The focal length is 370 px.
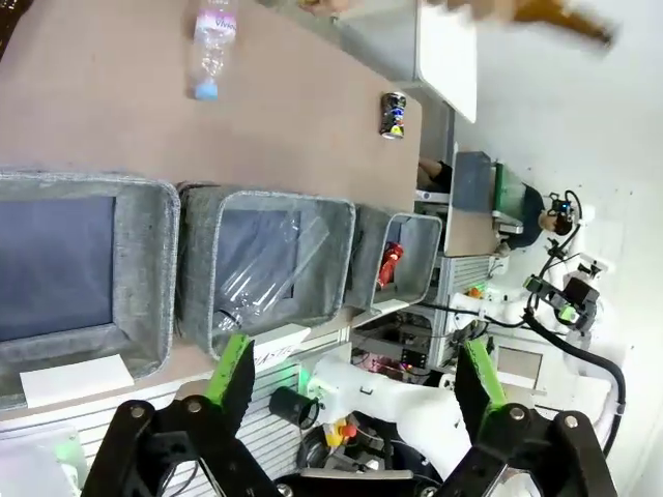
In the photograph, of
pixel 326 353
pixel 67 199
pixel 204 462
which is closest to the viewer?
pixel 204 462

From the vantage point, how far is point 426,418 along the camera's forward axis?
29.81 inches

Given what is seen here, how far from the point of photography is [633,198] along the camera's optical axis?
2.016 meters

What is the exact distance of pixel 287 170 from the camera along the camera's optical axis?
1.890 ft

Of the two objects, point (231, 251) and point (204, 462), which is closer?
point (204, 462)

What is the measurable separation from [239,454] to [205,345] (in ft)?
1.217

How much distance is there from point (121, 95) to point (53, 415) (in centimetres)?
47.2

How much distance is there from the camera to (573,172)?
7.412 ft

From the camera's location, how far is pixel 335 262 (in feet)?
1.977

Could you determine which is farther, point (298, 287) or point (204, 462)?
point (298, 287)

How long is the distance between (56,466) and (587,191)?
299.9cm

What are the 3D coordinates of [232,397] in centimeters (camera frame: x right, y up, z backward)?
(-3.4, -4.1, -11.2)

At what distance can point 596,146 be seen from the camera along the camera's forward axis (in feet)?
6.940

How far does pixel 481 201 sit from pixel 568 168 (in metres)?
1.380

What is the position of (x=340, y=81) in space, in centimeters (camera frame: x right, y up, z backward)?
(0.2, 36.0, -66.1)

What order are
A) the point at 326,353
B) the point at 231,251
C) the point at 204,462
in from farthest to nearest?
the point at 326,353 → the point at 231,251 → the point at 204,462

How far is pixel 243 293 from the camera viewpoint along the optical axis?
1.689 ft

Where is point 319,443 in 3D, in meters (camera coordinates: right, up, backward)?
(-0.054, -0.483, -0.951)

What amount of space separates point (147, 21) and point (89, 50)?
0.088 m

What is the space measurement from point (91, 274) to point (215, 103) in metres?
0.267

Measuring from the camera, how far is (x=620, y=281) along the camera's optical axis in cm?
213.7

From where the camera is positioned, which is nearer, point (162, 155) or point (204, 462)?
point (204, 462)

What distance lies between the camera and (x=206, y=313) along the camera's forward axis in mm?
410
